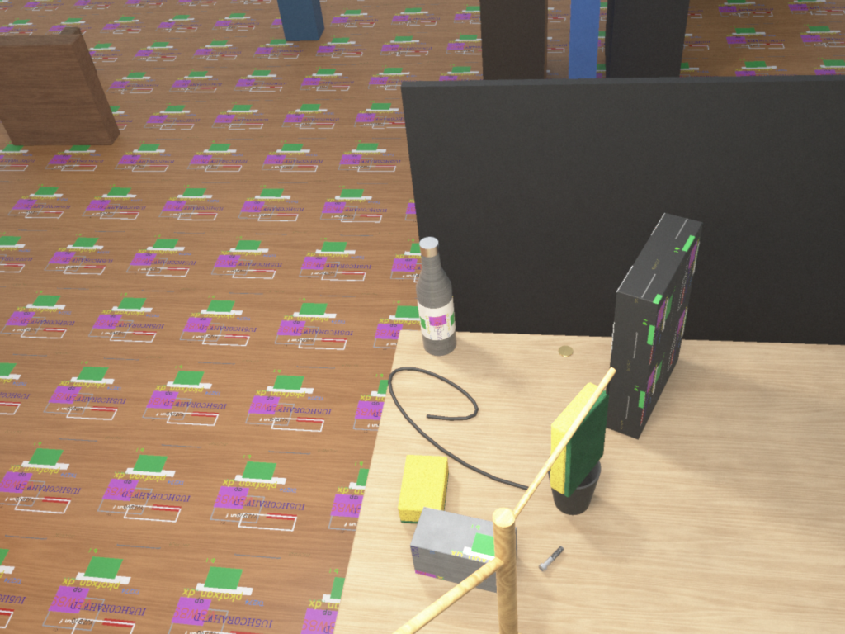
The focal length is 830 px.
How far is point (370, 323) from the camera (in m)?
2.553
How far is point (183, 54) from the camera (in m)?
4.027
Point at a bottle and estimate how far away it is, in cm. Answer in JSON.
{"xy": [435, 302], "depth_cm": 136.4}
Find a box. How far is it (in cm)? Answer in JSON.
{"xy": [651, 323], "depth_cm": 111.3}
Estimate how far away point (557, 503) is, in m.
1.199
